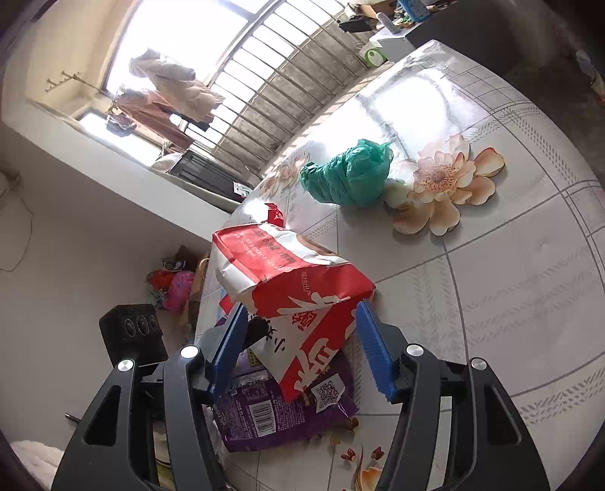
* **the green plastic bag located at (348, 174) camera range:** 19 cm
* **pixel (183, 73) camera depth:** 119 cm
* **farther of pixel (208, 300) and pixel (197, 428):** Pixel (208, 300)
* **Euclidean the green plastic bag located at (348, 174)–pixel (208, 300):** 41 cm
* **pixel (312, 96) distance from viewpoint:** 193 cm
* **pixel (466, 264) range from camera:** 12 cm
* **farther from viewpoint pixel (244, 73) vs pixel (326, 425):** Pixel (244, 73)
